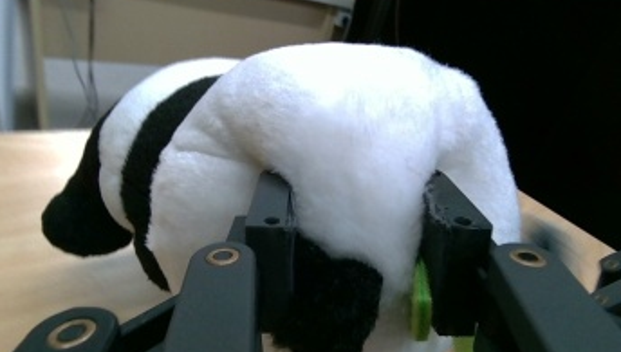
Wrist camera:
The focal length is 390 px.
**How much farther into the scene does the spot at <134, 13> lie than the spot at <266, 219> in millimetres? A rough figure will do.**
1295 mm.

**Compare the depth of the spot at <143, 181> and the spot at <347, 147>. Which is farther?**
The spot at <143, 181>.

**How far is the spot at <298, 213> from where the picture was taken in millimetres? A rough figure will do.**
92 mm.

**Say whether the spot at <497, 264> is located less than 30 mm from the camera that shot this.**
No.

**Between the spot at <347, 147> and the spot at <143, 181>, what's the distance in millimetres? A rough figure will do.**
80 mm.

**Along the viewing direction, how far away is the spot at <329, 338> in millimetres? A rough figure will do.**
87 mm.

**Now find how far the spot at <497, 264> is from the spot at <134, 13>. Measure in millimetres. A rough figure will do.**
1565 mm.

